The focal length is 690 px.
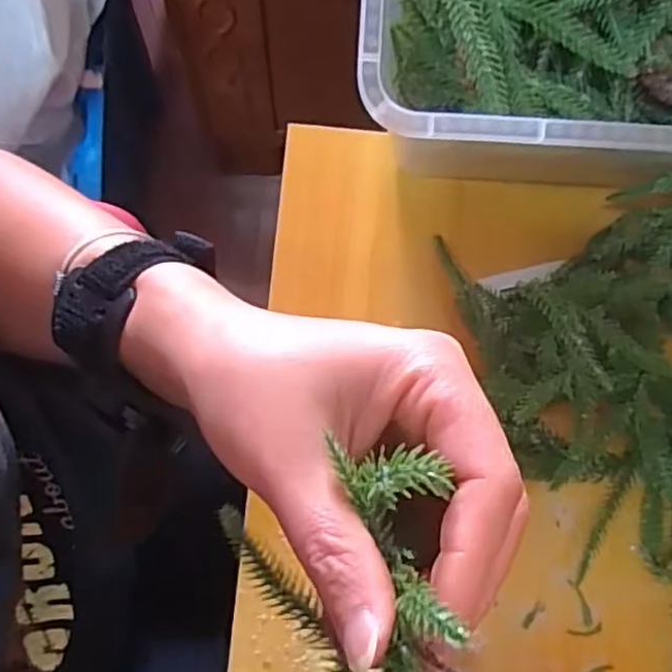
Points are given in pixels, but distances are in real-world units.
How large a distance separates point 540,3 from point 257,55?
1.542ft

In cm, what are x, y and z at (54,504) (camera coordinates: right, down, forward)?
(-14.0, 8.4, 33.5)

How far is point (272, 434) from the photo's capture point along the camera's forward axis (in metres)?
0.175

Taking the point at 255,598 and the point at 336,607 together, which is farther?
the point at 255,598

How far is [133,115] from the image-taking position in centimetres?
72.9

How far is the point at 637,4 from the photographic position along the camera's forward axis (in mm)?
305

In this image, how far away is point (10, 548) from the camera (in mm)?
236

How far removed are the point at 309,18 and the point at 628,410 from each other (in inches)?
19.21

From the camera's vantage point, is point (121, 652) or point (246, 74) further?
point (246, 74)

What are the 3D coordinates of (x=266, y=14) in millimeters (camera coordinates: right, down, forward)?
(-66, -300, 661)

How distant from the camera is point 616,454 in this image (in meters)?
0.377

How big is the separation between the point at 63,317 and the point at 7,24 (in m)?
0.439

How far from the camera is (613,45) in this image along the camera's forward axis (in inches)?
12.19

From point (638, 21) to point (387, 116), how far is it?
0.416ft

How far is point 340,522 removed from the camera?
163 millimetres

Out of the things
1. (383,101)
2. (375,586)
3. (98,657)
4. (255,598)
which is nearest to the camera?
(375,586)

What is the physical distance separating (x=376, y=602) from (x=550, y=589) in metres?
0.246

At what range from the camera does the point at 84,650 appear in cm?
41.2

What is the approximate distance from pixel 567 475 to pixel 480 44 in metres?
0.215

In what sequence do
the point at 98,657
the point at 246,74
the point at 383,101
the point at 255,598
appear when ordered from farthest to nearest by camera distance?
the point at 246,74 > the point at 98,657 > the point at 255,598 > the point at 383,101

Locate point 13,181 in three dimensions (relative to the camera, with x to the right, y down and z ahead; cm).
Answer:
(-13.4, -6.4, 28.8)

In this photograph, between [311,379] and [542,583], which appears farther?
[542,583]

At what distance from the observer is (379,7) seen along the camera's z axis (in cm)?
27.4
